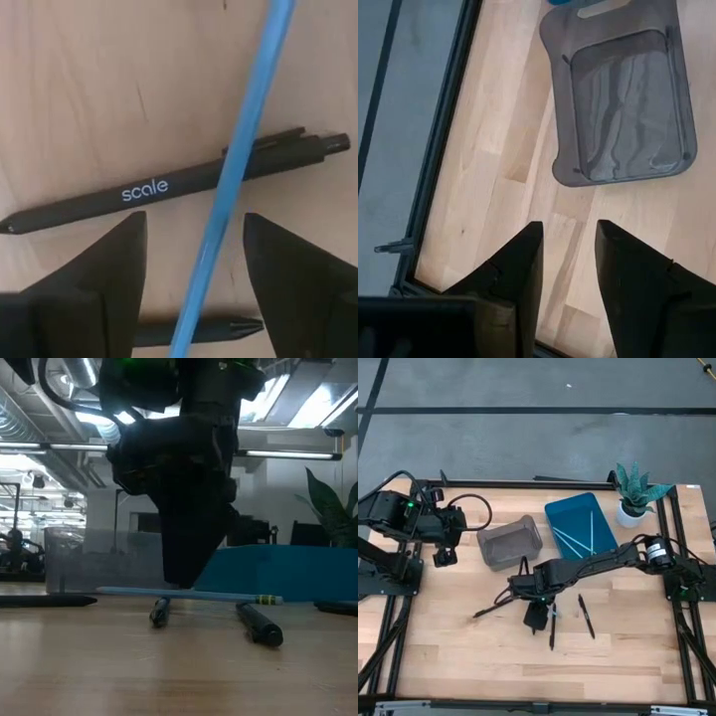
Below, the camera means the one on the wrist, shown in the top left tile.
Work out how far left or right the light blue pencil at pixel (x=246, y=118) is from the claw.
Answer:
1.7 cm right
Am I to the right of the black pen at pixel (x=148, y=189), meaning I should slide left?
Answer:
yep
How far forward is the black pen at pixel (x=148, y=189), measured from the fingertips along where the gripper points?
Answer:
around 1.8 cm
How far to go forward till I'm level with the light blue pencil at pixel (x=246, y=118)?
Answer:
around 1.8 cm
